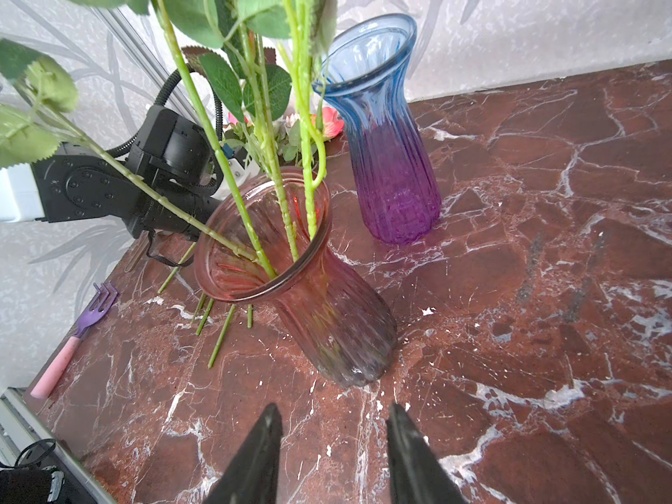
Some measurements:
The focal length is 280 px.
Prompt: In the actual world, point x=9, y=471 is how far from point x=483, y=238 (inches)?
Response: roughly 26.3 in

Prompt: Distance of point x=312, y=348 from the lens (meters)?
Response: roughly 0.247 m

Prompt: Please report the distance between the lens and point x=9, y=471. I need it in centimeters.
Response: roughly 35.3 cm

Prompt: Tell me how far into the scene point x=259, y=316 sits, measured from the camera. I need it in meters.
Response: roughly 0.421 m

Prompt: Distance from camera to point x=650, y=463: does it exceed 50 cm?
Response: no

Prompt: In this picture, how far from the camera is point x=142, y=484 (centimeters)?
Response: roughly 34.8 cm

